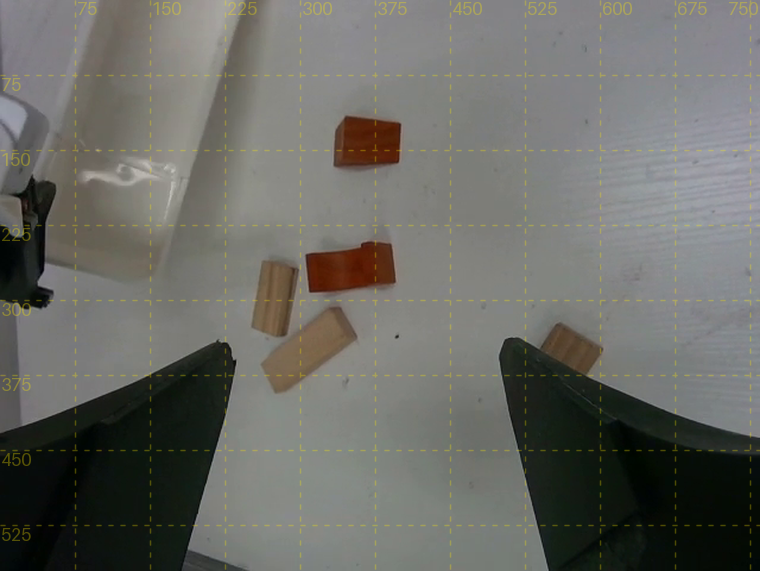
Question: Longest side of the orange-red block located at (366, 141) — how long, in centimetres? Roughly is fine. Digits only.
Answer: 5

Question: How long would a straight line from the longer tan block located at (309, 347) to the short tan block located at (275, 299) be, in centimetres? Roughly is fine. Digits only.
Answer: 5

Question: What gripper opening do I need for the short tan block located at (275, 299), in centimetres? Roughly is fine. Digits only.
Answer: 3

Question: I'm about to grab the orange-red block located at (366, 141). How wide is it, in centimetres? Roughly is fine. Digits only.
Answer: 3

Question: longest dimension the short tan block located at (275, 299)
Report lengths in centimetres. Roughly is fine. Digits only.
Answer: 6

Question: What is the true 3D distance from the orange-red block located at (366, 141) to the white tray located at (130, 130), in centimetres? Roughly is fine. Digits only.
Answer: 20

